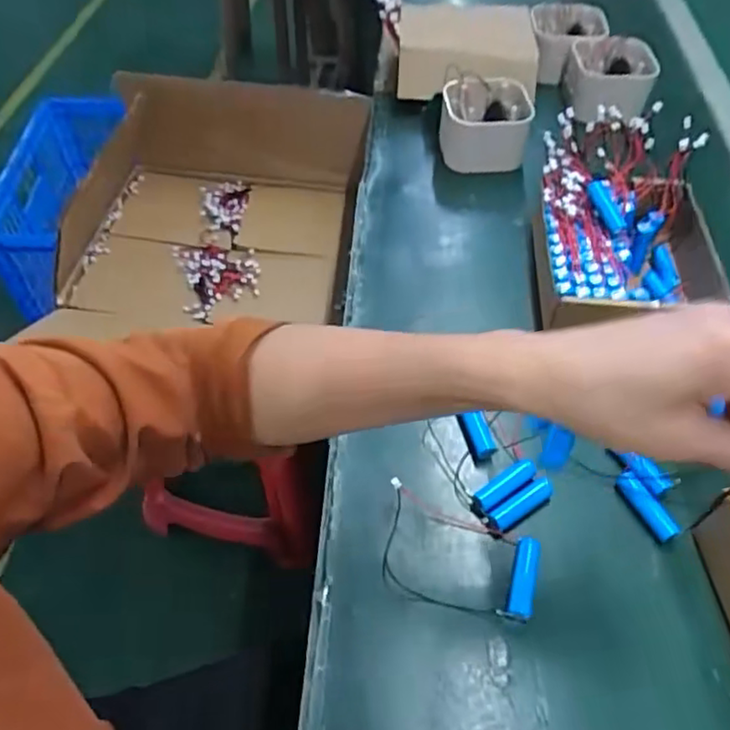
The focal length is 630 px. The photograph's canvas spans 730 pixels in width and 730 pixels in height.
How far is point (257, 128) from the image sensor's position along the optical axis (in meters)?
0.80

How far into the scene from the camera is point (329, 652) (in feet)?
1.26

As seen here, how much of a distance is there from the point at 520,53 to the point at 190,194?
0.45 metres

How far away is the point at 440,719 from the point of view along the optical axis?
0.36m

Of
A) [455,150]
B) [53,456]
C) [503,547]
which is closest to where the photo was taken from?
[53,456]

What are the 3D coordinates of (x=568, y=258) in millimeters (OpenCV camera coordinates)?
(167, -88, 519)

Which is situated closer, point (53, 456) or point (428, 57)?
point (53, 456)

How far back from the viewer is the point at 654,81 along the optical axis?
26.60 inches

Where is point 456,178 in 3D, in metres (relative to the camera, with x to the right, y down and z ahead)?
(0.099, -0.200, 0.676)

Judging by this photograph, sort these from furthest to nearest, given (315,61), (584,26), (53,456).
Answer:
(315,61) > (584,26) > (53,456)

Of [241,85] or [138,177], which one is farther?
[138,177]

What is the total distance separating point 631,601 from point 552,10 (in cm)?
69.5

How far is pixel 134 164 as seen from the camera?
858mm

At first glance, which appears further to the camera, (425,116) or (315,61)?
(315,61)

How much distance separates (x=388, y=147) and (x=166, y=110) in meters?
0.30

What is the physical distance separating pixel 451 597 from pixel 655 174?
1.365 ft

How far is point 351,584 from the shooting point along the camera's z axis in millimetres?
408

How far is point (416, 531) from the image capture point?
432mm

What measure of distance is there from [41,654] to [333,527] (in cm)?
19.5

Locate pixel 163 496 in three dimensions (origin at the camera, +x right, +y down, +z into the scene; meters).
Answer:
(-0.341, 0.223, 1.063)

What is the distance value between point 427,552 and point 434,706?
0.304 feet

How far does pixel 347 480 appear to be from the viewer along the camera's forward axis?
1.483 ft

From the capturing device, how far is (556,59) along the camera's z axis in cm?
74.1
